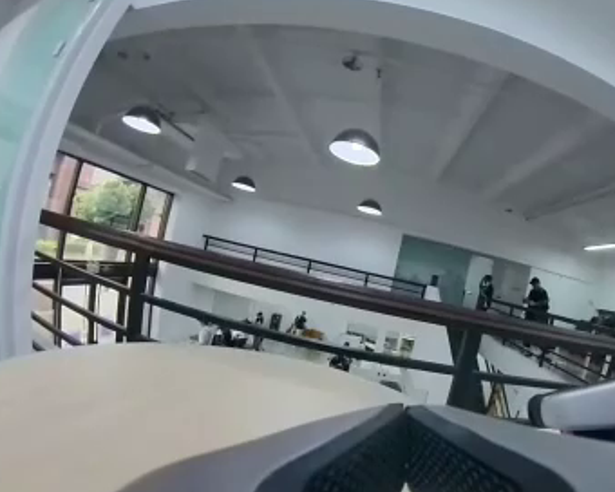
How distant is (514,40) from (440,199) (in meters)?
5.410

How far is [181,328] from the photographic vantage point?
672.7cm

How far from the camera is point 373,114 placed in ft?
13.605

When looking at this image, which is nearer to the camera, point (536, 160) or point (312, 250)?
point (536, 160)

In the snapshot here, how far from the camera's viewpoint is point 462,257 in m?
5.596

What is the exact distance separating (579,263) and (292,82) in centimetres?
746.9

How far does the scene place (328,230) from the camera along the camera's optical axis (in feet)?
21.362

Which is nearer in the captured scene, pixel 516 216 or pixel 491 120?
pixel 491 120

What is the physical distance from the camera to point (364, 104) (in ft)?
12.921

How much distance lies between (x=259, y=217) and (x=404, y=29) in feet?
20.310

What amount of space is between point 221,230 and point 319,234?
2565 mm

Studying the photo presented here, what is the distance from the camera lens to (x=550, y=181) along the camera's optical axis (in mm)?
3643

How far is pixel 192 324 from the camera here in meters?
6.942

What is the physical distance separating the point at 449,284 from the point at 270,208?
4.687 metres

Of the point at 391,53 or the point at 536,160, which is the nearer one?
the point at 391,53

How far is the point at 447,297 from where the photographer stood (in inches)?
224.90

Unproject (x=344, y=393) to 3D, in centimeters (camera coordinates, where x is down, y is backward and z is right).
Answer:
(34.8, -59.3, 7.1)

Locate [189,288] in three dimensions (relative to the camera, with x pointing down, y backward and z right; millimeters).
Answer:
(1013, -7129, -3036)

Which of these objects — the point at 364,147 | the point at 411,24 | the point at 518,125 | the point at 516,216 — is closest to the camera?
the point at 411,24

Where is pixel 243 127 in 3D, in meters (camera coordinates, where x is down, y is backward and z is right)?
(-2.338, -5.562, -1.352)

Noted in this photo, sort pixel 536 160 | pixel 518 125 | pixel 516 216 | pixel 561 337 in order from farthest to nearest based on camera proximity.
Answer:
pixel 516 216
pixel 536 160
pixel 518 125
pixel 561 337

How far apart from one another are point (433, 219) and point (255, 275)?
568.6 cm

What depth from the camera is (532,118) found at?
8.520ft
